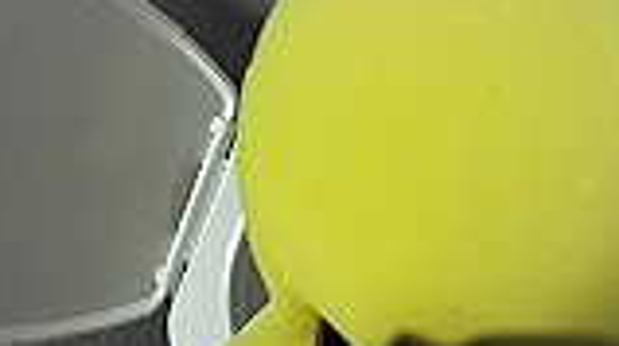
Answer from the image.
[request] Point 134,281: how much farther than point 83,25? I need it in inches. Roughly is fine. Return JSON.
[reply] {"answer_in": 3}
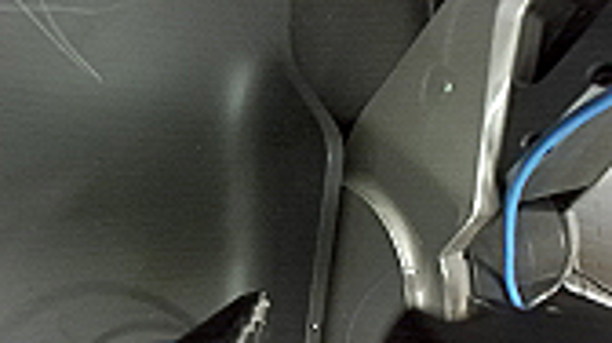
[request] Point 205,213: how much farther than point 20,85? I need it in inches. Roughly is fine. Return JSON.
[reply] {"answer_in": 2}
